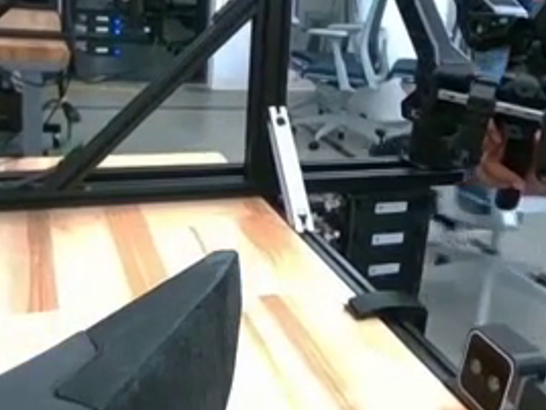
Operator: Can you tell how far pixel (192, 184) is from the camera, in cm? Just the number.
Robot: 76.4
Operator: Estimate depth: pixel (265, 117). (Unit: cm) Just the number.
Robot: 74.5
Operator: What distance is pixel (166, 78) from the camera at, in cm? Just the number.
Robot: 70.1
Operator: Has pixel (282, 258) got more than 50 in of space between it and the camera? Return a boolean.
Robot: False
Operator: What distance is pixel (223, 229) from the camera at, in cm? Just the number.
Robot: 68.3
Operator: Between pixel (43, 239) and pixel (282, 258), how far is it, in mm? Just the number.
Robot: 219
